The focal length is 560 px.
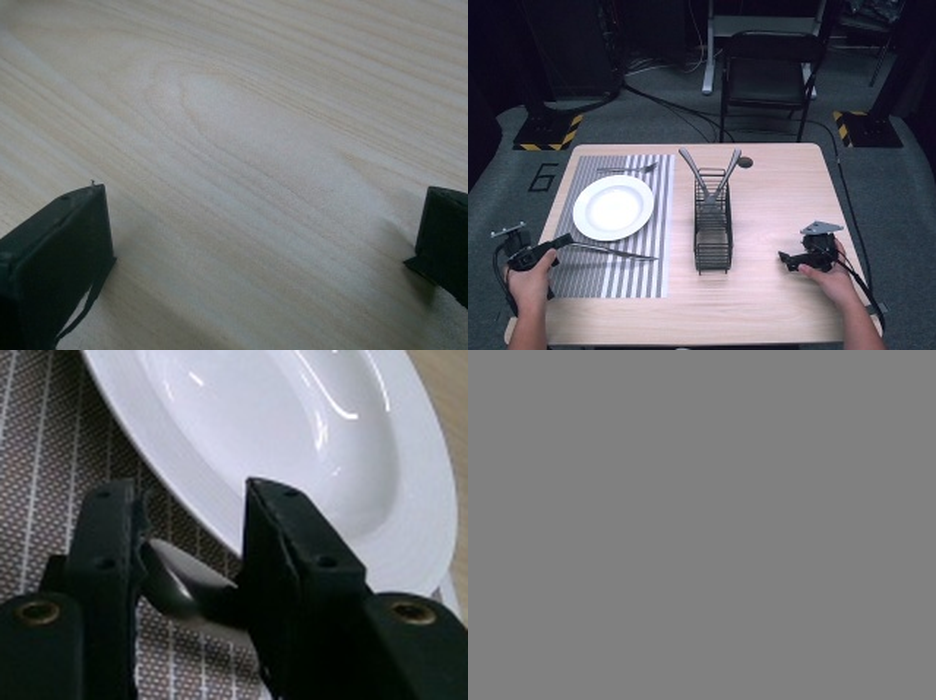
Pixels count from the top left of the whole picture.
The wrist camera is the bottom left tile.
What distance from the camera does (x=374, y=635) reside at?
0.073 metres

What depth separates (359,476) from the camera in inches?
10.39

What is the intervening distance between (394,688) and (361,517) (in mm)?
181

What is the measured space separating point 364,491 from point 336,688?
181 millimetres

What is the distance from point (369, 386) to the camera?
28.7 centimetres

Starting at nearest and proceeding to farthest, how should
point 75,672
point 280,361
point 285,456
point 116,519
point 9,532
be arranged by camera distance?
point 75,672 → point 116,519 → point 9,532 → point 285,456 → point 280,361

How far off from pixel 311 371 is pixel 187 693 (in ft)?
0.582

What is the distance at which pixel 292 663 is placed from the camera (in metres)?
0.083

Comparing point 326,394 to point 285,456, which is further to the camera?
point 326,394

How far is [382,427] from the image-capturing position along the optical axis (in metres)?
0.279

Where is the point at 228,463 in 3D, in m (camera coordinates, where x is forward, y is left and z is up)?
(0.219, 0.003, 0.024)

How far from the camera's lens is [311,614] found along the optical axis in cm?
8.1

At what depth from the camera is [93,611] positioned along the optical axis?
75mm

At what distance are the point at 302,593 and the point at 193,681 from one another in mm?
106

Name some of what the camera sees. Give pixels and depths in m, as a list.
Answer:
- plate (269, 359): 0.268 m
- knife (190, 586): 0.097 m

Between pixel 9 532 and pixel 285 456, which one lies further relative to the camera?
pixel 285 456

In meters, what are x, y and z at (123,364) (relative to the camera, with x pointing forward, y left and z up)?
(0.164, 0.034, 0.049)

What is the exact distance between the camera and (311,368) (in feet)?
0.931
